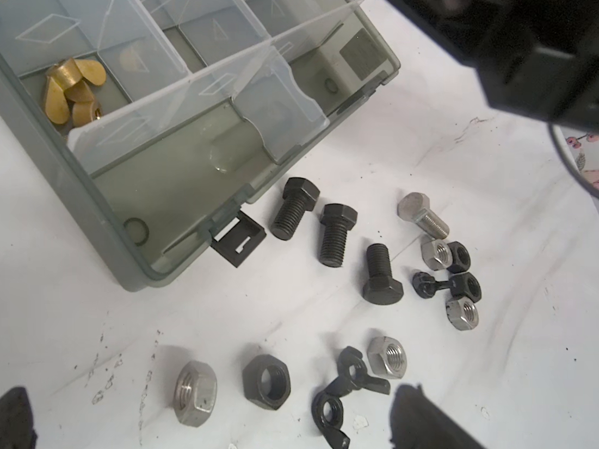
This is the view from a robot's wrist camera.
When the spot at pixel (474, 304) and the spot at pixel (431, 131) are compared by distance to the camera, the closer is the spot at pixel (474, 304).
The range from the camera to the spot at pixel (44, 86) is 175 mm.
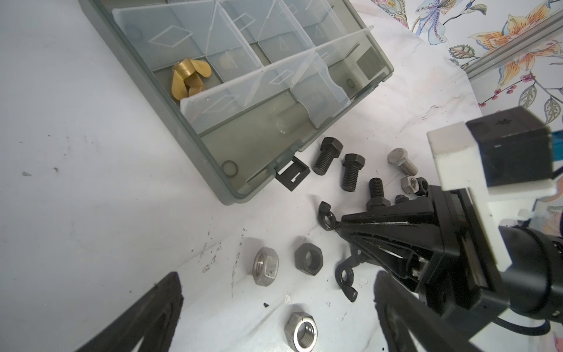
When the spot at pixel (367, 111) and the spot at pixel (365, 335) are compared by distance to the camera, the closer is the spot at pixel (365, 335).
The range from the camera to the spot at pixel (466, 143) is 109 mm.
